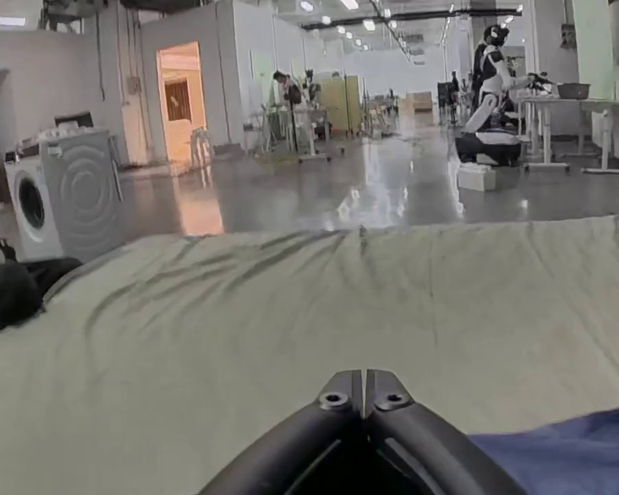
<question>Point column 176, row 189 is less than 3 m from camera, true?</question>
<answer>No.</answer>
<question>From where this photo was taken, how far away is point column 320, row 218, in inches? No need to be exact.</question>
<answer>It's about 116 in away.</answer>
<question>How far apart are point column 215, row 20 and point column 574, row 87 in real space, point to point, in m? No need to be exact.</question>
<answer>It's about 6.21 m.</answer>
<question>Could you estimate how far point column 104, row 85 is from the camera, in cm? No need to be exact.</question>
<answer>Roughly 650 cm.</answer>
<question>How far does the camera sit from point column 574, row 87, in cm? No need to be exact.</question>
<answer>Close to 290 cm.</answer>
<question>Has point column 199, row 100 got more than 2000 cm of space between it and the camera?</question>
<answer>No.</answer>
